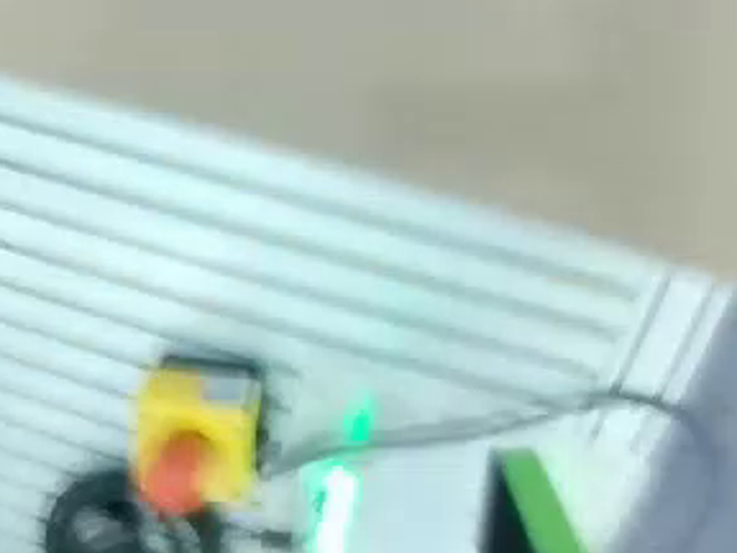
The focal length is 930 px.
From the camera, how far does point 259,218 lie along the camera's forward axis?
55.6cm

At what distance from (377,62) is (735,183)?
6.32 inches

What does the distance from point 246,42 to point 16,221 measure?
0.280m

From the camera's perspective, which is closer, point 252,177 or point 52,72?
point 52,72

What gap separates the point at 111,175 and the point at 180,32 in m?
0.202

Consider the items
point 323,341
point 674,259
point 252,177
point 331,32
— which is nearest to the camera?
point 331,32

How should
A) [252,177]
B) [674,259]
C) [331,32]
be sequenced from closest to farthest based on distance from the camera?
[331,32] → [674,259] → [252,177]

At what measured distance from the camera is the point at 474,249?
21.69 inches

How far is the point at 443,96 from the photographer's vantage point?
0.373 m

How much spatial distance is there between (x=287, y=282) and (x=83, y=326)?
0.489 ft

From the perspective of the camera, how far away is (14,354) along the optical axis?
0.627 metres

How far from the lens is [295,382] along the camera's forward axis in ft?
1.972

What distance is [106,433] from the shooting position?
2.134ft

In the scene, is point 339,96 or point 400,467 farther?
point 400,467

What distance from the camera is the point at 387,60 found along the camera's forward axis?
0.368 meters

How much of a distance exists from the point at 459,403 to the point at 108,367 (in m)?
0.238

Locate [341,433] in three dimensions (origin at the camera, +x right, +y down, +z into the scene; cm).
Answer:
(-1.6, 10.4, 61.1)

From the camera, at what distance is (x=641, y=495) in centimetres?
60.9

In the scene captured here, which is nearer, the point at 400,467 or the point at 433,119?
the point at 433,119

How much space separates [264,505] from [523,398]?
189 mm

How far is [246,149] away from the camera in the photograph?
1.758 feet

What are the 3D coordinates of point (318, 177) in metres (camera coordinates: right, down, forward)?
(-0.028, -0.057, 0.540)

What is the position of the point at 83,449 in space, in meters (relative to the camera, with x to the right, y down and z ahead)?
(-0.208, 0.130, 0.660)
